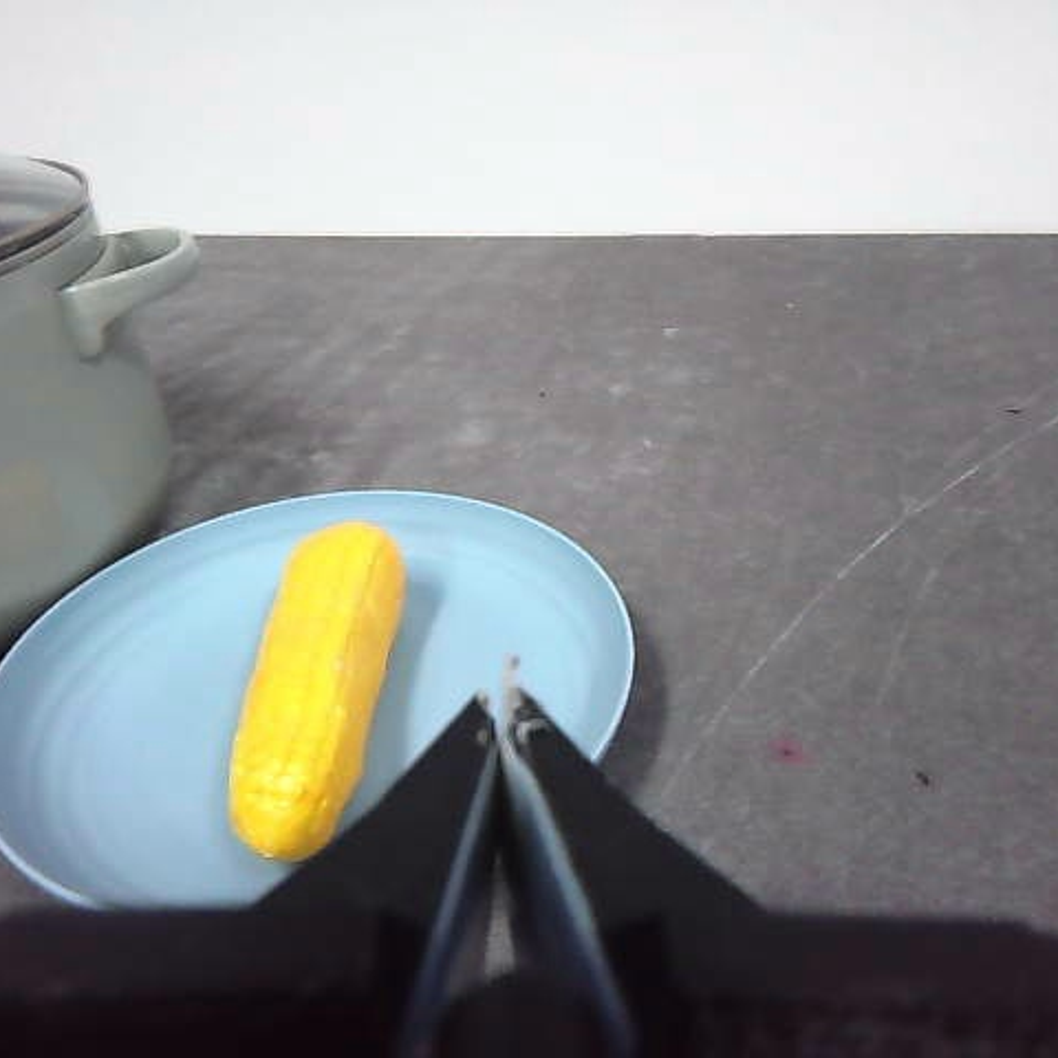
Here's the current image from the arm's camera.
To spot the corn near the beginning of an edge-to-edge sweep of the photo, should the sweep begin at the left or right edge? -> left
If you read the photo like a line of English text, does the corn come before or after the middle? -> before
